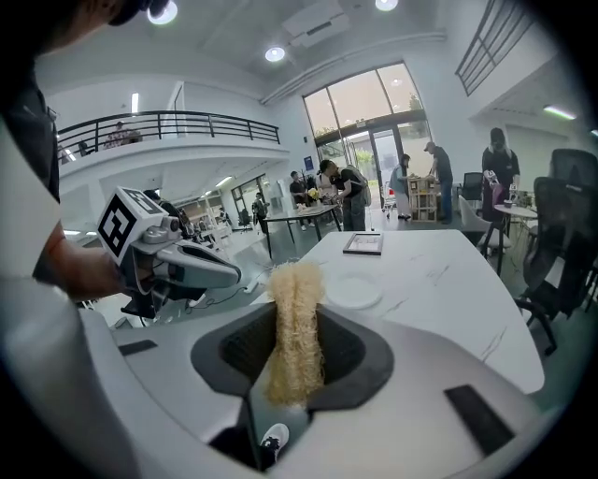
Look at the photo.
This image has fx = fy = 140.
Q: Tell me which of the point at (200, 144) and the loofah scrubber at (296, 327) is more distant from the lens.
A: The point at (200, 144).
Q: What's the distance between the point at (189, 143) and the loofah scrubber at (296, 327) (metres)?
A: About 3.83 m.
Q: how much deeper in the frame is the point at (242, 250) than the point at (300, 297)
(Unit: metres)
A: About 3.49 m.
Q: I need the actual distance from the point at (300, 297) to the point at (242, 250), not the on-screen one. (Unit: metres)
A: About 3.80 m.
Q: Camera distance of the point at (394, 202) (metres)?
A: About 3.43 m.
